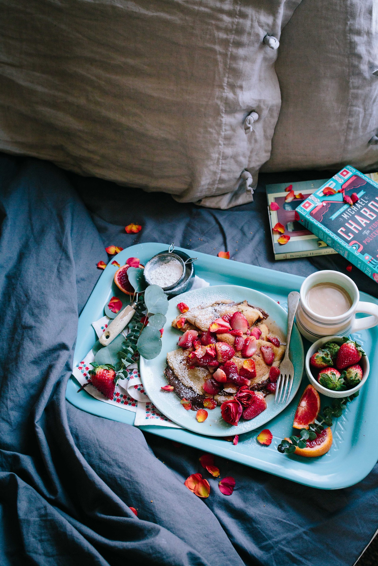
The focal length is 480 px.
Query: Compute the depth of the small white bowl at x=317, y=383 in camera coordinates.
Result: About 699 mm from the camera.
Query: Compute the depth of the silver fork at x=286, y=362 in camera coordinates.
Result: About 744 mm from the camera.
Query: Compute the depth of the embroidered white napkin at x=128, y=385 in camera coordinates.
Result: About 776 mm from the camera.
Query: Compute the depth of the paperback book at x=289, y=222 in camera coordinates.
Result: About 915 mm from the camera.
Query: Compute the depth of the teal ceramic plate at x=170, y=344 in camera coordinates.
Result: About 813 mm from the camera.
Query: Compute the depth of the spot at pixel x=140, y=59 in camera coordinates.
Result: About 785 mm from the camera.
